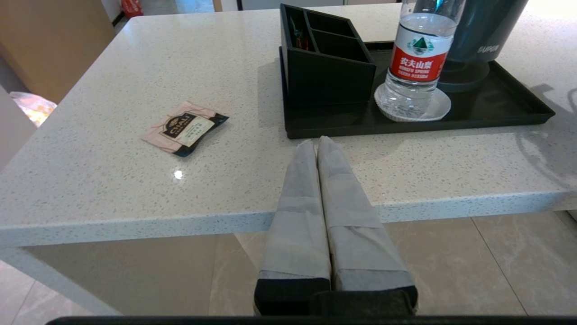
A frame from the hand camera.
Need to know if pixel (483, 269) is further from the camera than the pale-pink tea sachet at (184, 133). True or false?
true
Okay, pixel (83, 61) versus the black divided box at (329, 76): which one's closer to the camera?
the black divided box at (329, 76)
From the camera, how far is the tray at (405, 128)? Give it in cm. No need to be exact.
38cm
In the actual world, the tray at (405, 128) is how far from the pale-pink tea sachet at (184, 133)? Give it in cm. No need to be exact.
29cm
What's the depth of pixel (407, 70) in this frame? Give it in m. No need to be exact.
0.36m
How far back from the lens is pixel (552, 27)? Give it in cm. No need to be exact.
58cm
